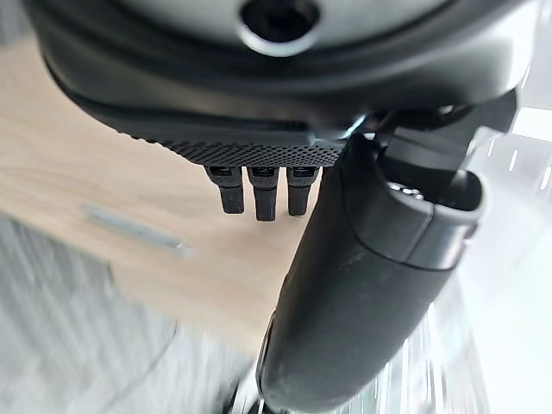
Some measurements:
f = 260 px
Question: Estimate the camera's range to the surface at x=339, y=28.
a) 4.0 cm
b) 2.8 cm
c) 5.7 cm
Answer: a)

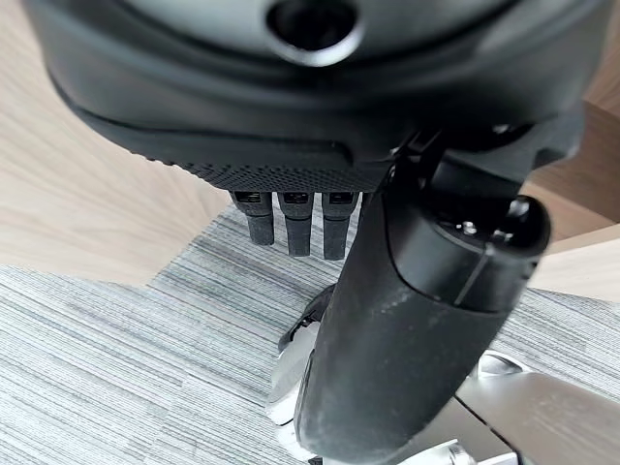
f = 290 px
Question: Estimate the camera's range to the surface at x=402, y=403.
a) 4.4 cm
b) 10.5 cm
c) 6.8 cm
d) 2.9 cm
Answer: c)

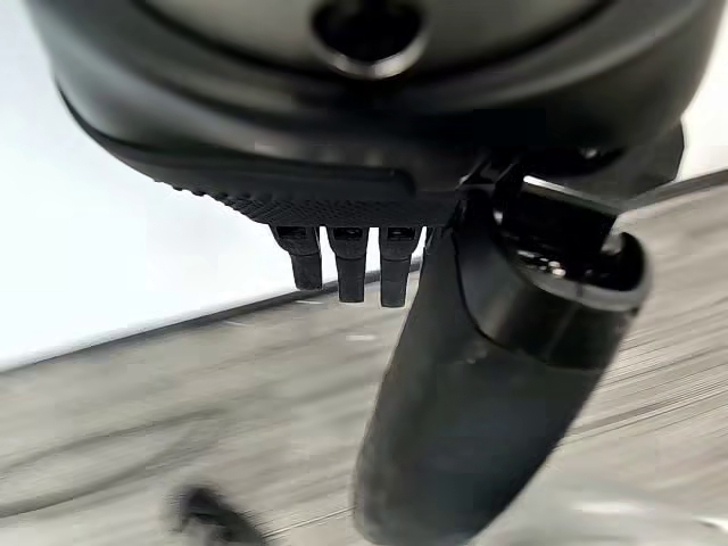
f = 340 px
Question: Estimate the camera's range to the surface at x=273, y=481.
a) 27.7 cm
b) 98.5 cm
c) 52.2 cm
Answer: c)

